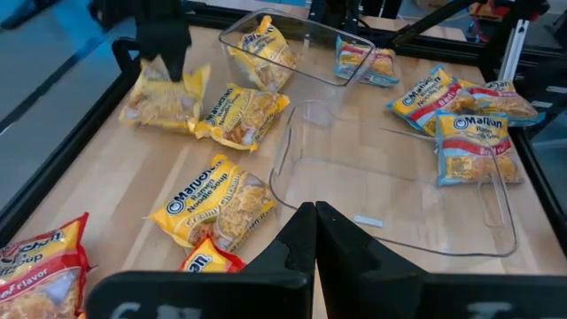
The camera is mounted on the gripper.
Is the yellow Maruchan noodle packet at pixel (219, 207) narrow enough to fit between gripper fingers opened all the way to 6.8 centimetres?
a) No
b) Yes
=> a)
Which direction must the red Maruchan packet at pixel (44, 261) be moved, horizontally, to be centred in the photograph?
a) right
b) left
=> a)
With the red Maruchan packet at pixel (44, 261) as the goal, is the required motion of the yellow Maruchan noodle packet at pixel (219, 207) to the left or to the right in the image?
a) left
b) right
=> a)
